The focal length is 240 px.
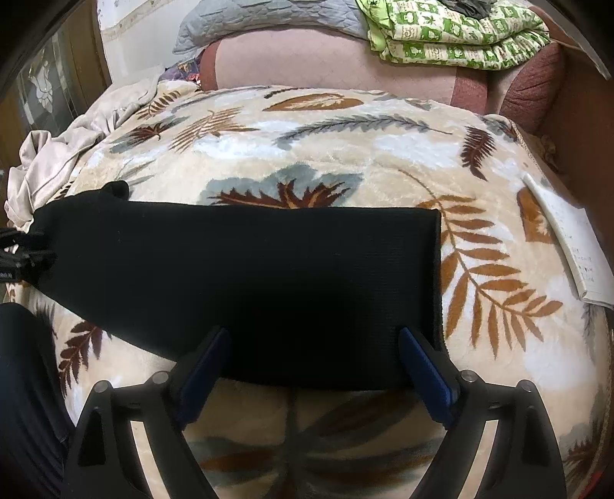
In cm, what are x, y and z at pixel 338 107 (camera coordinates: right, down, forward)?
(4.1, -24.8, 31.3)

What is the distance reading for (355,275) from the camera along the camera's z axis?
124mm

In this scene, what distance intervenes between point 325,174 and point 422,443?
0.707 ft

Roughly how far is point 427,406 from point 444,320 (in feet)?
0.214

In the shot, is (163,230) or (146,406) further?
(163,230)

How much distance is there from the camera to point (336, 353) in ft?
0.363

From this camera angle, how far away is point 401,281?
121mm

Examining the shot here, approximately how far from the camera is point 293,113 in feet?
0.983

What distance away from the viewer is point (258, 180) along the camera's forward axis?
206 millimetres

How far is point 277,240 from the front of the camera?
5.32 inches

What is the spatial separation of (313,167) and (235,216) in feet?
0.342

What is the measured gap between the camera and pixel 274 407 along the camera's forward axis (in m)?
0.103

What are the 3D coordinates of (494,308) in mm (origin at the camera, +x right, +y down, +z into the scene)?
(125, 30, 125)

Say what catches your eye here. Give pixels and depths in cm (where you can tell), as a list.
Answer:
- pants [245,268]: 12.9 cm
- white notebook [567,237]
- green patterned blanket [452,34]

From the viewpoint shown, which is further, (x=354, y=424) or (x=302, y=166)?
(x=302, y=166)

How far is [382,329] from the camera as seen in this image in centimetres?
11.3

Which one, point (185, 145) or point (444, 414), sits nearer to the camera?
point (444, 414)

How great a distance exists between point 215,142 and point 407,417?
320 millimetres
